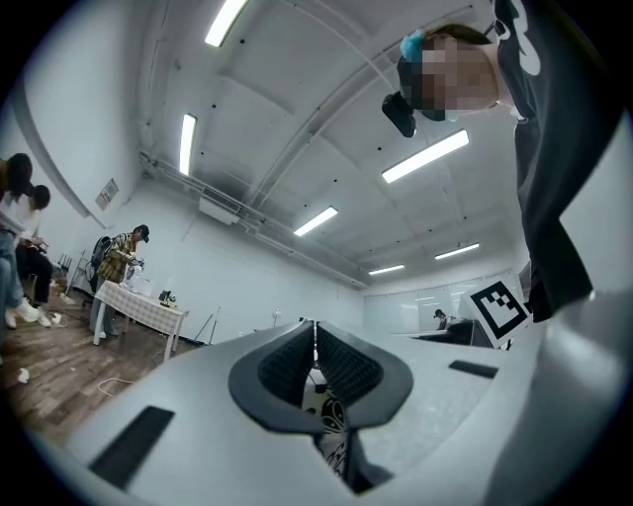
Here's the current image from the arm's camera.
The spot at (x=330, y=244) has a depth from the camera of 528.2 cm.
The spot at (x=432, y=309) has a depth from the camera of 390.7 cm.
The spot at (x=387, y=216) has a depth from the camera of 362.6 cm.
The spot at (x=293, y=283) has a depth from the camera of 437.4 cm.
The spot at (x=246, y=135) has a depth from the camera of 202.1 cm.
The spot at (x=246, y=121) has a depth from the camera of 178.5 cm.
